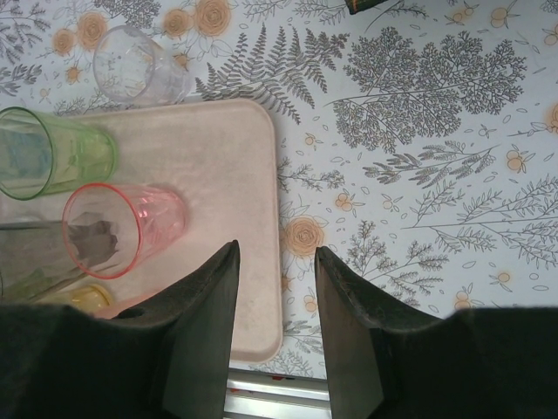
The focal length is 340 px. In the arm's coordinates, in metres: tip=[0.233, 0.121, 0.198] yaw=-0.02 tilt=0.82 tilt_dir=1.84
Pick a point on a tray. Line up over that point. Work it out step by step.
Tray: at (210, 150)
Where the gripper would land: (337, 210)
Gap right in the image ≈ -0.129 m
Gap up in the image ≈ 0.059 m
Image right, in the arm's axes = (cos(yaw), sin(yaw)) = (cos(-0.02), sin(-0.02)) = (1.000, -0.020)
Image up, in the arm's axes = (-sin(yaw), cos(yaw)) = (0.020, 1.000)
Move = gap right × image right + gap up × image up = -0.129 × (1.000, -0.020) + 0.059 × (0.020, 1.000) = (-0.128, 0.062) m
Target = tip + move = (0.233, 0.121) + (-0.128, 0.062) = (0.105, 0.183) m
Distance to move = √((-0.128)² + 0.062²) = 0.142 m
Lined up to begin with (within 0.02 m)? 0.142 ≥ 0.02, so no
